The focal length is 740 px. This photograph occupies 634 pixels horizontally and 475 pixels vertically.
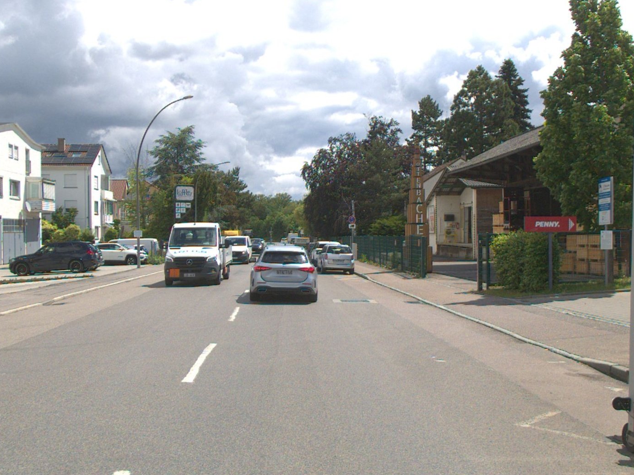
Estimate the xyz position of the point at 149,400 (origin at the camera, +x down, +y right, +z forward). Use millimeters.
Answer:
(1522, -1646, 7191)

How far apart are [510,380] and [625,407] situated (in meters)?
3.97

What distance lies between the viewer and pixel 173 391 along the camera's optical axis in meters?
7.75

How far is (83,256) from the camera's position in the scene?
4036 centimetres

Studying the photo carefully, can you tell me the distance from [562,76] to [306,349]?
1400 cm

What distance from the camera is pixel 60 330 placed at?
13.4 meters

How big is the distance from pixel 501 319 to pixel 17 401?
10.7m

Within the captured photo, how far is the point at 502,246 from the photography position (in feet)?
74.1

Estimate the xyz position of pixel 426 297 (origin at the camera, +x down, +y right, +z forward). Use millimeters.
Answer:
(1695, 3248, 21956)

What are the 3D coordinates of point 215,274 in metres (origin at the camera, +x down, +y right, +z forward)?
(1.29, -3.71, 26.86)

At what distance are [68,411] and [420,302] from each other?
49.0 feet

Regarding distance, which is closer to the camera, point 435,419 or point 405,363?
point 435,419

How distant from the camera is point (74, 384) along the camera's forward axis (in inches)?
323

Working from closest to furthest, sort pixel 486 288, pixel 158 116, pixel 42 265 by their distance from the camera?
pixel 486 288, pixel 42 265, pixel 158 116

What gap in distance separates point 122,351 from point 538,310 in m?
9.97

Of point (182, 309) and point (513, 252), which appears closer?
point (182, 309)

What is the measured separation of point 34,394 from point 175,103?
38883 mm

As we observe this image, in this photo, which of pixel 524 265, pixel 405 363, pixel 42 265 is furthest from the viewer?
pixel 42 265

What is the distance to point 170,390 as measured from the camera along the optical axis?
25.1 feet

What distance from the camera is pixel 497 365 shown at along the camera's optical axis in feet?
31.7

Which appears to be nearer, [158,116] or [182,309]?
[182,309]

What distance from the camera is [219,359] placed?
9849 mm

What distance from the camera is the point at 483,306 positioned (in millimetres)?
18490
